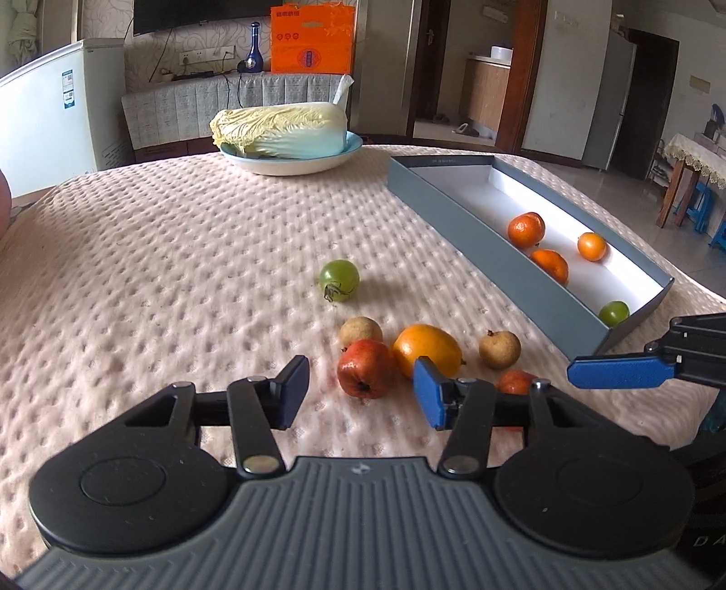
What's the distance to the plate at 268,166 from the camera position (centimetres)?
Maybe 38.2 cm.
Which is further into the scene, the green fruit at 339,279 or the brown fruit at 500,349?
The green fruit, by depth.
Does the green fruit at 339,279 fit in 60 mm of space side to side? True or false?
True
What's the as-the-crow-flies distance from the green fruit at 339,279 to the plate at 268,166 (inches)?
It's about 9.1 in.
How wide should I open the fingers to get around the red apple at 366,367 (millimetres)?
I'd estimate 30 mm.
